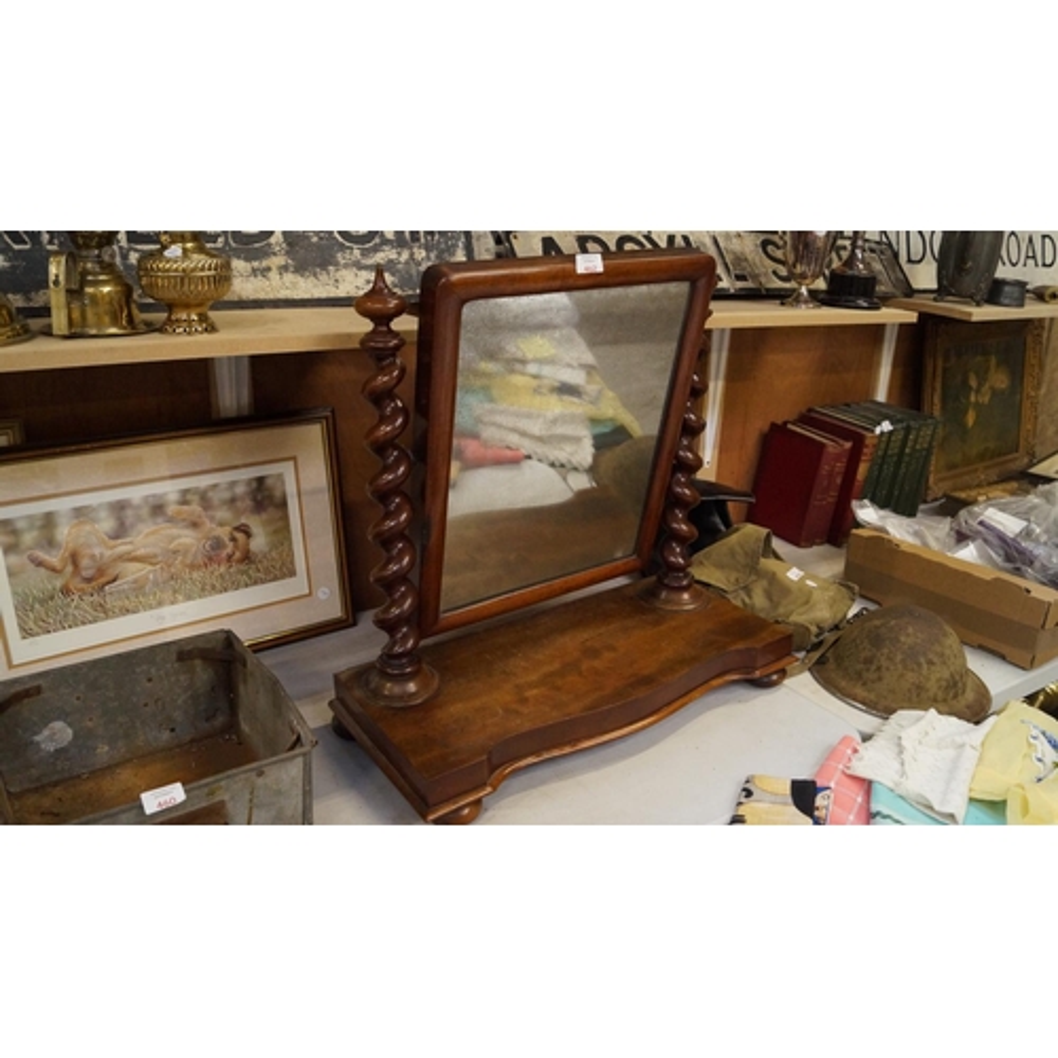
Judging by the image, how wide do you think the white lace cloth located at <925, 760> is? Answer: 0.17 meters.
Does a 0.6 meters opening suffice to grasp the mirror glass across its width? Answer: Yes.
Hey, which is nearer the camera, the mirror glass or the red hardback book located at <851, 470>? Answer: The mirror glass.
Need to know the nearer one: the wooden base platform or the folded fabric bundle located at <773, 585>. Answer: The wooden base platform.
